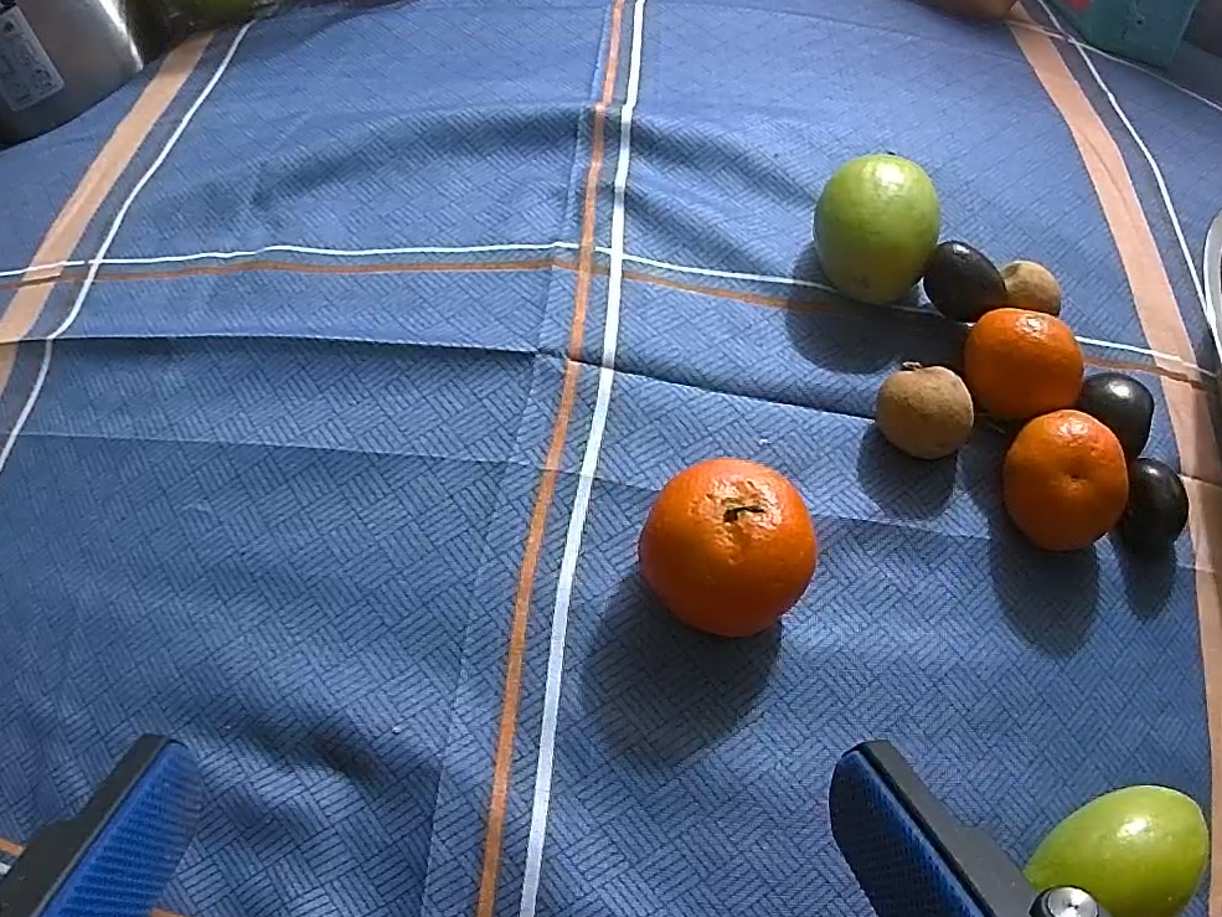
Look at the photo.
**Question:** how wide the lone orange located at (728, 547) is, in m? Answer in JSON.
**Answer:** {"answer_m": 0.039}

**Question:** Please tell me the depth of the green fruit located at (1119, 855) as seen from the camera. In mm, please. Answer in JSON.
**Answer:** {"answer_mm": 113}

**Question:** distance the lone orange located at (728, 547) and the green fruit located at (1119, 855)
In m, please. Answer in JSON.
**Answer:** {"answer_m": 0.118}

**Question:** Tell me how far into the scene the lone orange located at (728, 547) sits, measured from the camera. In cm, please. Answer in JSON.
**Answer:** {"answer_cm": 15.5}

